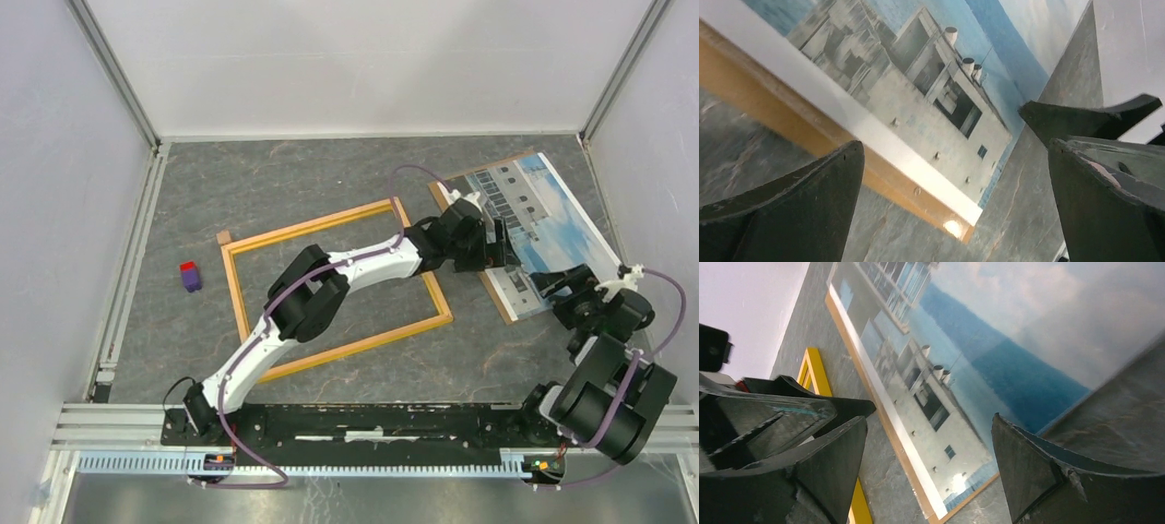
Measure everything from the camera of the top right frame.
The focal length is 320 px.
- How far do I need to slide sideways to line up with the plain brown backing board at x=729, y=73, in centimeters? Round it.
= 8 to the left
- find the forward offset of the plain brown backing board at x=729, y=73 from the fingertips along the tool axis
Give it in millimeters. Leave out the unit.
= 5
